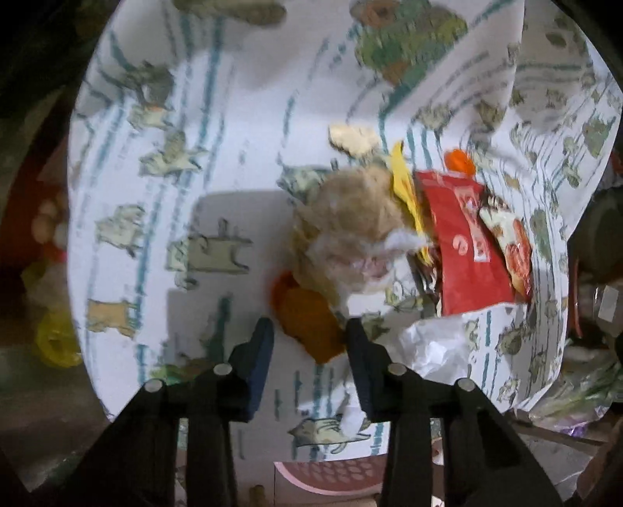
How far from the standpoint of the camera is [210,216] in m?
0.14

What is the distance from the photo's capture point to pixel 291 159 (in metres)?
0.15

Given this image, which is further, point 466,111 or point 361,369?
point 466,111

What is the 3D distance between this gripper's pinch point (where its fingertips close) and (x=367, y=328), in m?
0.04

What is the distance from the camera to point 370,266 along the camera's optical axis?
108 millimetres

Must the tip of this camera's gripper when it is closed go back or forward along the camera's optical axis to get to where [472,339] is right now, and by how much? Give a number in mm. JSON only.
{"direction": "forward", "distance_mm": 22}

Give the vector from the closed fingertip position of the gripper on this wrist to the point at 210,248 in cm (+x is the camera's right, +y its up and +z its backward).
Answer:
(-5.8, 4.3, -0.2)

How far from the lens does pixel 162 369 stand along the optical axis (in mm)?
114

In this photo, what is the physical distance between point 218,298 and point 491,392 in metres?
0.24

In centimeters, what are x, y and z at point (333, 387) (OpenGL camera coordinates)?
(1.4, -7.5, -13.0)

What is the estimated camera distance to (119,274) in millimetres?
118

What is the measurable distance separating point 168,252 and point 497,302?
23.4 cm

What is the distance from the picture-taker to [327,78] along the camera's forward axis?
127 millimetres

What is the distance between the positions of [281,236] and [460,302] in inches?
4.88

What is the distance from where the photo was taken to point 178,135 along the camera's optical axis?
0.451 feet

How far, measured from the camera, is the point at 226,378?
0.07 meters

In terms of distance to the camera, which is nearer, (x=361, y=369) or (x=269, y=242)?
(x=361, y=369)

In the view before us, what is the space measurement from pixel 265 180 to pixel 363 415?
0.16 meters

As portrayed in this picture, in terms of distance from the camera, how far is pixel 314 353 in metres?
0.12

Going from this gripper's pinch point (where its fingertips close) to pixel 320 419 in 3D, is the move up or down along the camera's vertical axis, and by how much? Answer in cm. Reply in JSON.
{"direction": "down", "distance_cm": 6.2}

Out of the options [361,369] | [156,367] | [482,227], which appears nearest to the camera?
[361,369]

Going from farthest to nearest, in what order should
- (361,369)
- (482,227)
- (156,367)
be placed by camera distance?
1. (482,227)
2. (156,367)
3. (361,369)

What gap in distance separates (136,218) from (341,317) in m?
0.15

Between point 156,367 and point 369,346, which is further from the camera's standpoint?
point 156,367

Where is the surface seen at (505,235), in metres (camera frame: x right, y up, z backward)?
(0.158, 0.022, -0.143)

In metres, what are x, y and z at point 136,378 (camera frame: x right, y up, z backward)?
(-0.110, -0.074, -0.109)

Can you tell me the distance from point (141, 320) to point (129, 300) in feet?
0.05
